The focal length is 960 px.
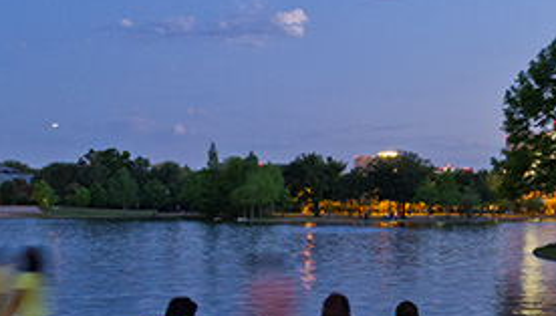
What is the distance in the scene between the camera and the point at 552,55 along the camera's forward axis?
63566 mm

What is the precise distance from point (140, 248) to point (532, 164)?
26.9 metres

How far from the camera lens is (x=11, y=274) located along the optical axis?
1313 cm

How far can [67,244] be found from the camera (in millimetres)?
72734

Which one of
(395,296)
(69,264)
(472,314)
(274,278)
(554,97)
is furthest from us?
(554,97)

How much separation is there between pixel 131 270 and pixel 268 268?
6.22m

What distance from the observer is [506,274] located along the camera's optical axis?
1644 inches

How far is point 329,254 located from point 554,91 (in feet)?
65.0

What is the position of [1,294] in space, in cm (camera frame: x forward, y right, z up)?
(1319, -365, -180)

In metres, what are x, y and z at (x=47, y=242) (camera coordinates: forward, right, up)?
(78.34, -18.18, -6.63)

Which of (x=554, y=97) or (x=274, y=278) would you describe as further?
(x=554, y=97)

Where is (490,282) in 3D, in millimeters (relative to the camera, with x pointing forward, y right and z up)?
(37517, 8311, -4872)

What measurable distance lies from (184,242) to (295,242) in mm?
8390

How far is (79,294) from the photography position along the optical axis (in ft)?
109

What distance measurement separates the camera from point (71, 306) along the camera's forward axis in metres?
29.4

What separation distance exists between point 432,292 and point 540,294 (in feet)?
12.1

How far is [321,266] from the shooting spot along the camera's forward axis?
46817mm

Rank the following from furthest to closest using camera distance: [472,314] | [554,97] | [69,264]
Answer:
[554,97] > [69,264] > [472,314]

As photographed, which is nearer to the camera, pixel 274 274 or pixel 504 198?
pixel 274 274

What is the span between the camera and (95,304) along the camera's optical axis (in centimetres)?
2981

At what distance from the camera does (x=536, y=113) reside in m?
64.2

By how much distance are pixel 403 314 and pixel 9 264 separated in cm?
532

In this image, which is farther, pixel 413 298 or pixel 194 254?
pixel 194 254
